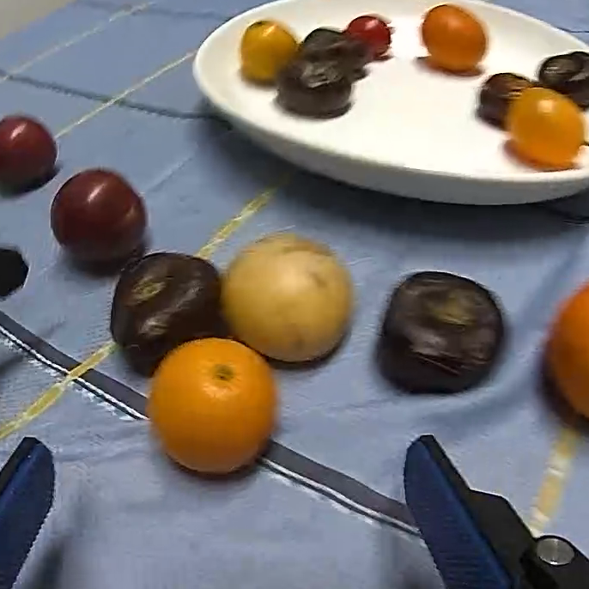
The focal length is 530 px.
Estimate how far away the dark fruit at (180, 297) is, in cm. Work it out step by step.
True size: about 3.9 cm
Edge pixels: (111, 334), (219, 277)
Size in pixels = sqrt((219 - 111)^2 + (334 - 277)^2) = 122 px
Distance = focal length * true size / size in pixels = 530 * 3.9 / 122 = 16.9 cm
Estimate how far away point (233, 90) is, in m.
0.278
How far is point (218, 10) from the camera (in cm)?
44.9
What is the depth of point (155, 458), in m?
0.150
